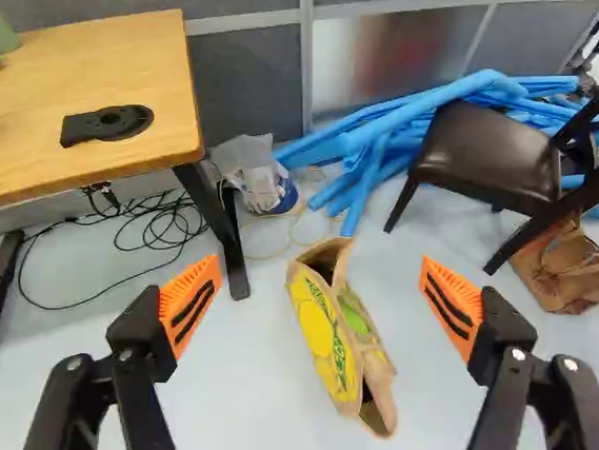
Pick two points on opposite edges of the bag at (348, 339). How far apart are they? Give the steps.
True span ≈ 22.4 cm
Endpoints: (310, 352), (377, 331)
Apparent span = √((377 - 310)² + (352 - 331)²) = 70 px
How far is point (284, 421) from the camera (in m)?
0.74
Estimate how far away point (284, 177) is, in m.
1.12
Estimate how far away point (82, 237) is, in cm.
106.5
